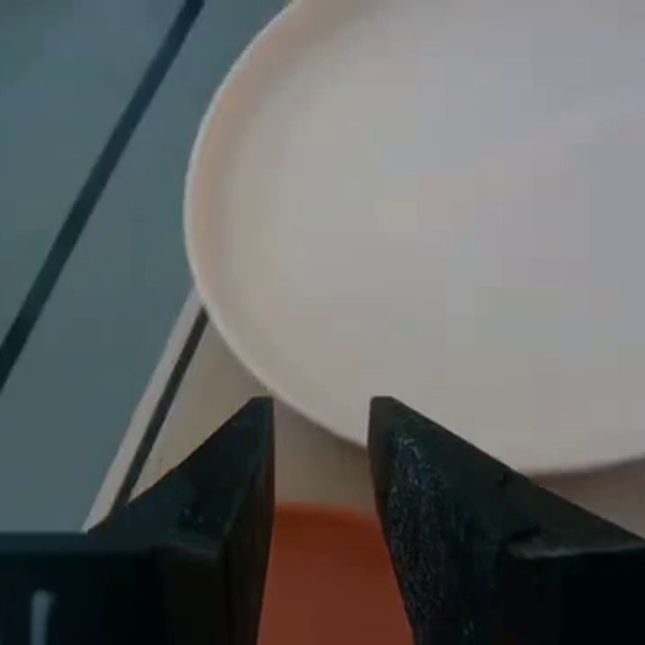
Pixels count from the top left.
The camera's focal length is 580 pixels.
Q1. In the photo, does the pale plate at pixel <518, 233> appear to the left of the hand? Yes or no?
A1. No.

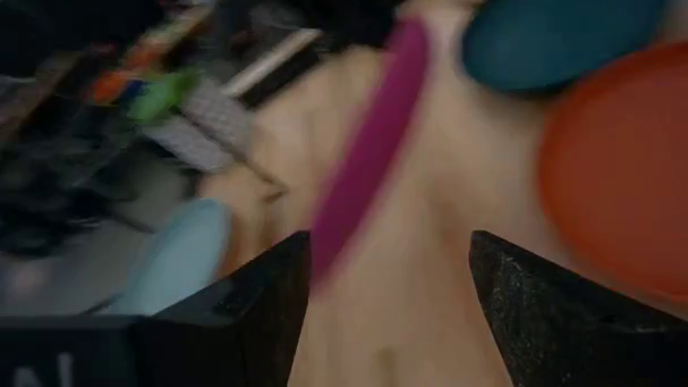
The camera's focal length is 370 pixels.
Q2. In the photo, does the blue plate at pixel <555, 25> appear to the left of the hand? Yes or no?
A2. No.

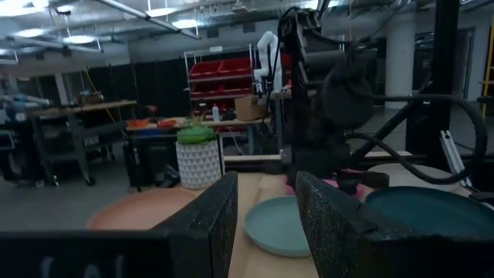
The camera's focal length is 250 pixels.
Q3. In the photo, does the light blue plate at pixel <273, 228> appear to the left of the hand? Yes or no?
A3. No.

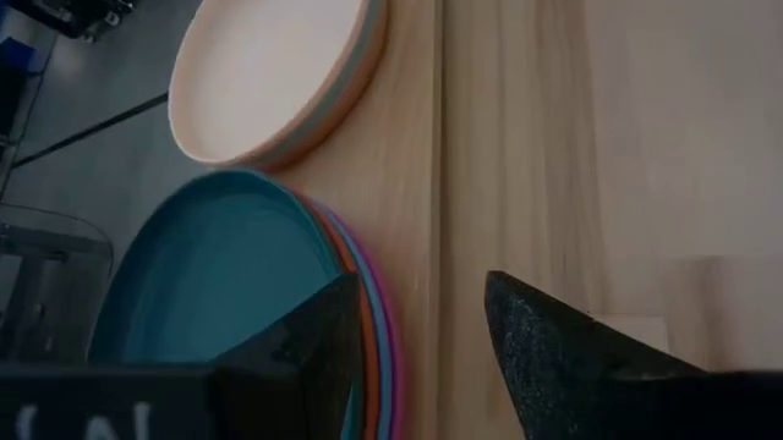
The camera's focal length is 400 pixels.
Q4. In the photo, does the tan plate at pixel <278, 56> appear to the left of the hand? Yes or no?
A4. Yes.

